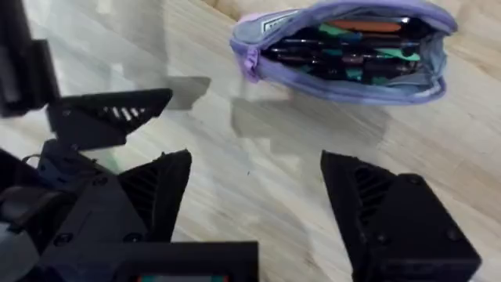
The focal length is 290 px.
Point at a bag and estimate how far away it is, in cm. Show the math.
Pixel: (356, 88)
Edge pixels: (234, 52), (444, 52)
Size in pixels = 444 - 234 = 210 px
Physical size ≈ 20.7 cm
Depth = focal length · physical size / size in pixels = 290 · 20.7 / 210 = 28.6 cm
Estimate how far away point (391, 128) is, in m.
0.358
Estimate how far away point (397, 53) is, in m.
0.305
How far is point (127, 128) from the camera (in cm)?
25.9
